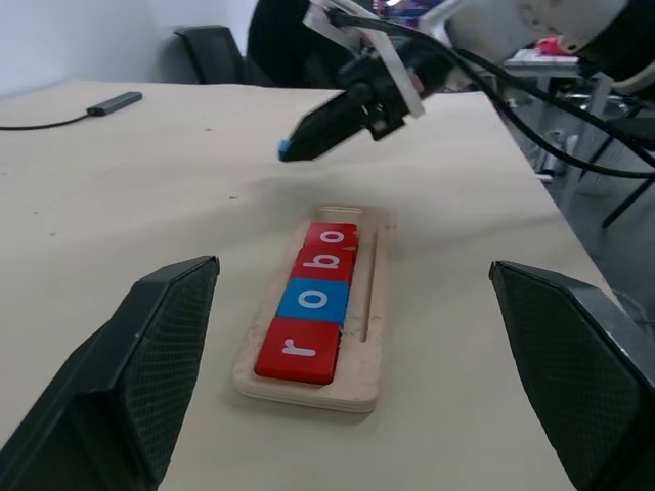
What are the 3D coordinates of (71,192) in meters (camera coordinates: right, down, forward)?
(-0.240, -0.051, 0.373)

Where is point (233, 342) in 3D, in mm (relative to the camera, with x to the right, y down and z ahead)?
(-49, 50, 212)

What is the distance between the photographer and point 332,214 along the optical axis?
0.32 m

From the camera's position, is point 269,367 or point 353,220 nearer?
point 269,367

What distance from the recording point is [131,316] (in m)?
0.07

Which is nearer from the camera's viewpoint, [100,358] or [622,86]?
[100,358]

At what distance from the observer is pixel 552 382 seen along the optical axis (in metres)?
0.07

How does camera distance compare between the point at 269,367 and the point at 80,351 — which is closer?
the point at 80,351

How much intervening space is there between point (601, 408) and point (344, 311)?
15.0 cm

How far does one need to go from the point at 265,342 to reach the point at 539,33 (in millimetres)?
276

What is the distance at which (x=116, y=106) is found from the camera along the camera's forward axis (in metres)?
0.63

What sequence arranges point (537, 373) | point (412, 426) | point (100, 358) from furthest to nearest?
1. point (412, 426)
2. point (537, 373)
3. point (100, 358)

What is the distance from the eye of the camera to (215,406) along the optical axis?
0.18m

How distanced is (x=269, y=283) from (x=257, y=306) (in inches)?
0.59

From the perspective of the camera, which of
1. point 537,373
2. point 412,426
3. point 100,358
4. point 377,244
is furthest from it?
point 377,244

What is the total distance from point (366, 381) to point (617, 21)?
278 millimetres

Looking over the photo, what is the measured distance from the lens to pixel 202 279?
0.300 ft

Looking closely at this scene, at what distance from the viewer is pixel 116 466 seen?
60 millimetres

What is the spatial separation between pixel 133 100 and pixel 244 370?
2.118 feet

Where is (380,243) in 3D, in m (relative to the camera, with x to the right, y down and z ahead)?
(0.037, -0.003, 0.282)

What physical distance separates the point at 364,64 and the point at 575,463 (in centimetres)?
27.7

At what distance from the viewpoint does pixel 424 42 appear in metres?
0.27

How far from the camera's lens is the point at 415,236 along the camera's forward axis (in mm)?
302
